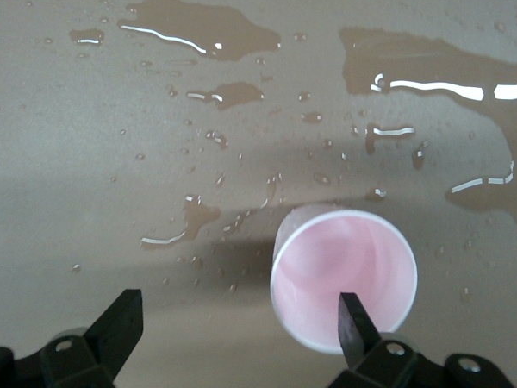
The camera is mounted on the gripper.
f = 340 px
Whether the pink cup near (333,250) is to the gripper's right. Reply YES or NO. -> YES.
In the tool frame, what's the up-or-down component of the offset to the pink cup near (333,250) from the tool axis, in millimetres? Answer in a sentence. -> You need 5 mm up.
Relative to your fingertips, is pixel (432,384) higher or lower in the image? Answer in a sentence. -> In the image, pixel (432,384) appears lower than the fingertips.
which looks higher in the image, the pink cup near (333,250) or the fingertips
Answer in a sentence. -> In the image, the pink cup near (333,250) appears higher than the fingertips.
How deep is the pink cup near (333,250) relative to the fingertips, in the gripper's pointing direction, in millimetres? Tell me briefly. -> 88 mm along the approach axis.
